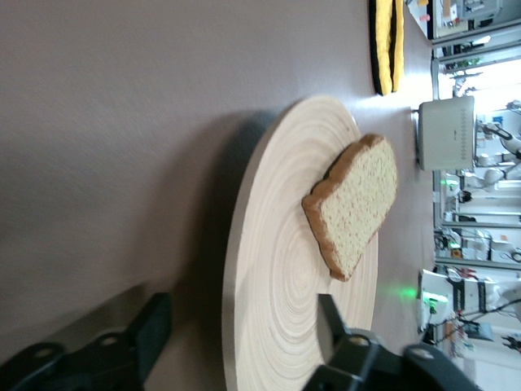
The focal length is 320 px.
- I need to point straight at the toast. How much left/right, how much up/down (centimeters)? Return JSON. Positive means right and down.
- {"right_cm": 10.8, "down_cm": -4.1}
- Need depth of the toast from the camera. Report lengths in centimeters. Return JSON.
- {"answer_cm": 33.1}
